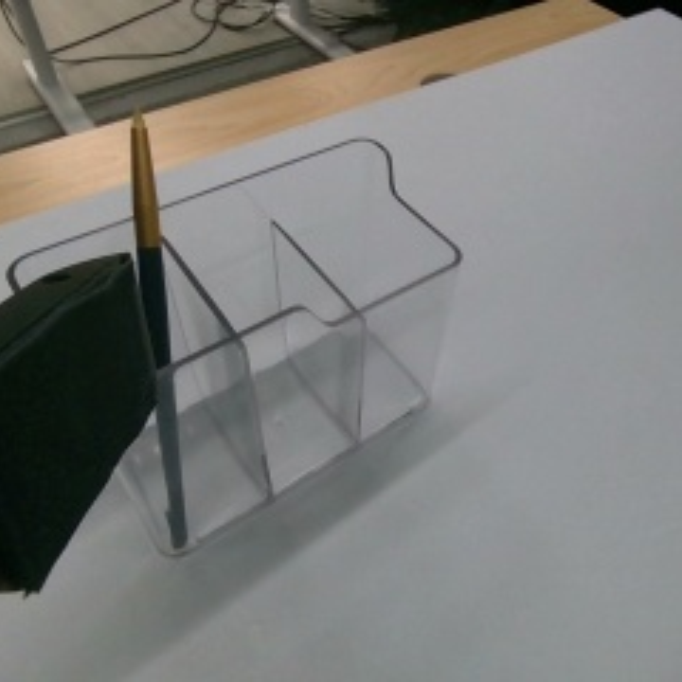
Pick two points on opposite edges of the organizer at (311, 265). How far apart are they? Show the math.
Actual size: about 11.1 cm
Edges: (189, 197), (340, 454)
Apparent size = sqrt((340 - 189)^2 + (454 - 197)^2) = 298 px
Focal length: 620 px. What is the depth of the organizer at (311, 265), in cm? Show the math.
Distance from the camera = focal length * actual size / apparent size = 620 * 11.1 / 298 = 23.1 cm
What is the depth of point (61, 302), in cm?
7.2
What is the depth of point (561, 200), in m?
0.381
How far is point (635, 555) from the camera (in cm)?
23.7
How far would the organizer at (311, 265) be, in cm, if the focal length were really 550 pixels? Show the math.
Distance from the camera = focal length * actual size / apparent size = 550 * 11.1 / 298 = 20.5 cm
